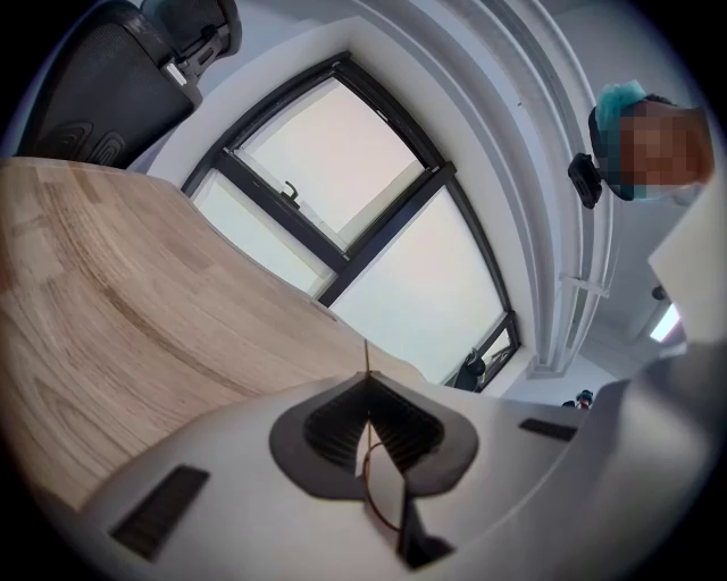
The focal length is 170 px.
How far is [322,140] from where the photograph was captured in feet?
2.22

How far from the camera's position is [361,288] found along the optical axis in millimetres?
1005

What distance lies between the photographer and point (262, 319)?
0.28m

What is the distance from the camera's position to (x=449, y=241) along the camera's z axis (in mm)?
1076

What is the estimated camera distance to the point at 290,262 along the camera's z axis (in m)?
0.83

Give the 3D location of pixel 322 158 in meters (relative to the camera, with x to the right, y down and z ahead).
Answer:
(-0.207, -0.648, 0.711)

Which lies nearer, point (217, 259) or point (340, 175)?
point (217, 259)

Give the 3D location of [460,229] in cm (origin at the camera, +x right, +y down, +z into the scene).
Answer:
(67.7, -42.0, 107.6)

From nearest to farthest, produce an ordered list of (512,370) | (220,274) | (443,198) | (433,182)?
(220,274) → (433,182) → (443,198) → (512,370)

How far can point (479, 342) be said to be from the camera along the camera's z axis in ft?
5.23

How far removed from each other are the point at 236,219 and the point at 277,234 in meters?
0.22

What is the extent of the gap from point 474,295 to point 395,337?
78.3 cm

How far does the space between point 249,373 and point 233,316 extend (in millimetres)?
101

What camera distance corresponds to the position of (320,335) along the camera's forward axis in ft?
1.32

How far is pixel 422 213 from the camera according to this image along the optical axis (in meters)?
0.96

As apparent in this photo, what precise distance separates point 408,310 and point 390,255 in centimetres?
41.1

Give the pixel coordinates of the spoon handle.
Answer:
[366,355]

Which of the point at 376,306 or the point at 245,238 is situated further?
the point at 376,306
